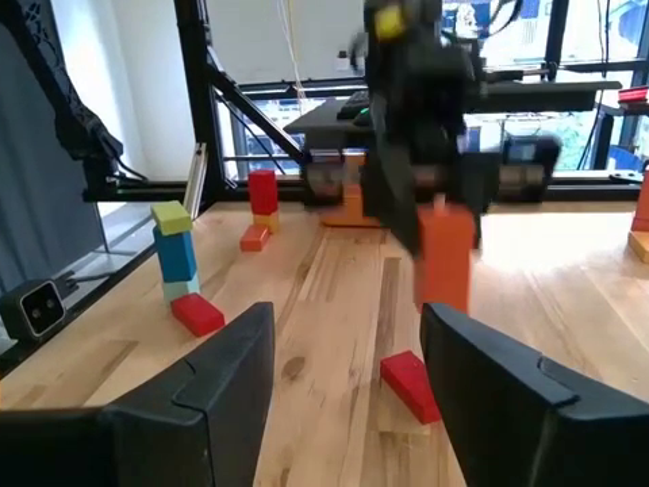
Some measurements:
[request] Turned upside down, would this picture show the red block at (200, 317) on the gripper's left?
[reply] no
[request] To pan the camera from the red block at (200, 317) toward the orange block at (444, 265), which way should it not turn, left or right?
[reply] left
[request] Which side of the green block at (173, 221) is the midpoint between the green block at (173, 221) and the orange block at (444, 265), left or right?
[reply] right
[request] In a depth map from this camera where larger values mean farther, would the red block at (200, 317) have a smaller value than the orange block at (444, 265)?
[reply] no
[request] To spot the green block at (173, 221) near the beginning of an edge-to-edge sweep of the photo, should the sweep begin at the left or right edge?
[reply] left
